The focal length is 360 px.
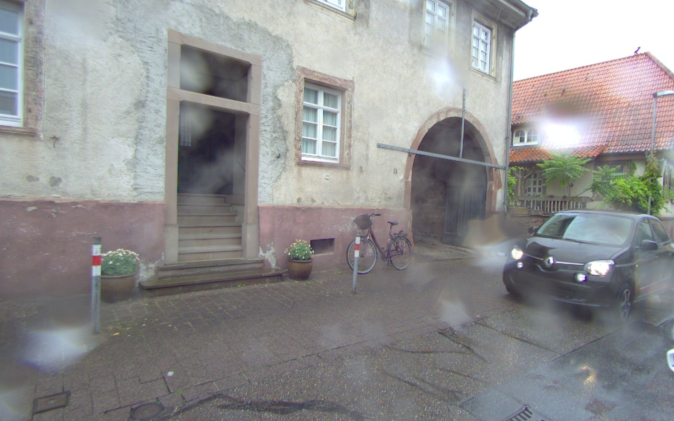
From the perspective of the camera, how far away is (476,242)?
1118 cm

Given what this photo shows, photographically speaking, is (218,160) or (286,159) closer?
(286,159)

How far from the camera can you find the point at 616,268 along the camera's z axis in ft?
16.7

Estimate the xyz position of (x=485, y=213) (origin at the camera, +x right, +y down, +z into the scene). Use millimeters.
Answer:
(4509, 83, 10888)

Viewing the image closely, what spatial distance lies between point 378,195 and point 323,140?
5.72 ft

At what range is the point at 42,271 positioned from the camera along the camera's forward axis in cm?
446

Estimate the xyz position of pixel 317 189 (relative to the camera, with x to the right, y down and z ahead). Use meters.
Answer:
(-0.38, -0.39, 7.01)

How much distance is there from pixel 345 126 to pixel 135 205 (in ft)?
13.5

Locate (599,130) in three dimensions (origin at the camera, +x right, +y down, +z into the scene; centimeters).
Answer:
(1338, -391, 1823)

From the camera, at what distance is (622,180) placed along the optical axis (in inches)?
588

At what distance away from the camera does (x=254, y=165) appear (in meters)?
6.18

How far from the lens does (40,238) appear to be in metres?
4.44

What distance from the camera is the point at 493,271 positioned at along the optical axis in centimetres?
791

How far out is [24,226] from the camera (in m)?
4.31

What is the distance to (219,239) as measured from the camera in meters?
6.34

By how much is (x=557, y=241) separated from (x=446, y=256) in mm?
4394

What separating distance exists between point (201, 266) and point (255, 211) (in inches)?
49.3

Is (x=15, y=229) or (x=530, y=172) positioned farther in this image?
(x=530, y=172)

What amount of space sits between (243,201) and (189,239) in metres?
1.07

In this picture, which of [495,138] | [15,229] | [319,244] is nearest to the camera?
[15,229]

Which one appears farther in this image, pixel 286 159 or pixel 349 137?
pixel 349 137

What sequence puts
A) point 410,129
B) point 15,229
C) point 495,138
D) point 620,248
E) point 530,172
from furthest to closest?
1. point 530,172
2. point 495,138
3. point 410,129
4. point 620,248
5. point 15,229

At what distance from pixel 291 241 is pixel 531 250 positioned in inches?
158
